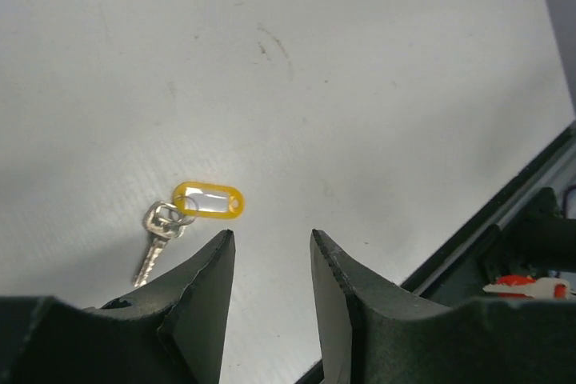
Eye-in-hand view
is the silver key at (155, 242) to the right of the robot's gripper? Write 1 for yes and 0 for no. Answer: 0
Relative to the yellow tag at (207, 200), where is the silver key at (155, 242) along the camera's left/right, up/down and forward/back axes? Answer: 29 millimeters left; 26 millimeters down; 18 millimeters back.
